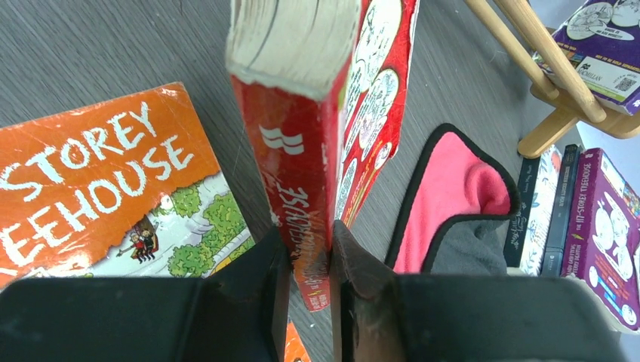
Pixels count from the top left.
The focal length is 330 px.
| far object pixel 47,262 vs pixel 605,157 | Pixel 605,157 |
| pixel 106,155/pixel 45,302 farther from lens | Pixel 106,155 |
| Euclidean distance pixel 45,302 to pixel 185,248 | 14 centimetres |
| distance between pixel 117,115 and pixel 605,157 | 56 centimetres |
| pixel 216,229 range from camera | 18 centimetres |
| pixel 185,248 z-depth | 17 centimetres |
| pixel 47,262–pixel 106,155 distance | 5 centimetres |
